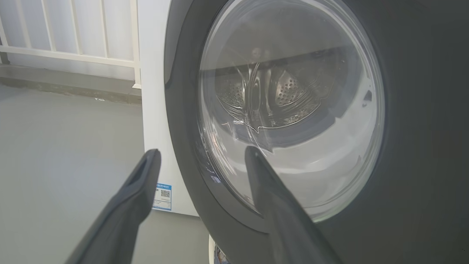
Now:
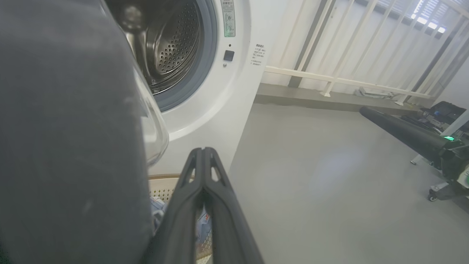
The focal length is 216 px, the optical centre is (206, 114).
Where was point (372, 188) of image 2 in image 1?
out of view
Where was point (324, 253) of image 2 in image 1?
out of view
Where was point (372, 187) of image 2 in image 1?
out of view
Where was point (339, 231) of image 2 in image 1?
out of view
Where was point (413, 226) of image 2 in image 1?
out of view
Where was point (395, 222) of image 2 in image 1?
out of view
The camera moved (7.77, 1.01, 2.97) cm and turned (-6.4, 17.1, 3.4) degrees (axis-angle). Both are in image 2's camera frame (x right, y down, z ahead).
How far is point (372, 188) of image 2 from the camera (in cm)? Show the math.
Match in image 1: out of view, so can't triangulate
Depth ≈ 88.5 cm
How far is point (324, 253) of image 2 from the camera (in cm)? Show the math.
Match in image 1: out of view, so can't triangulate
Depth ≈ 60.3 cm
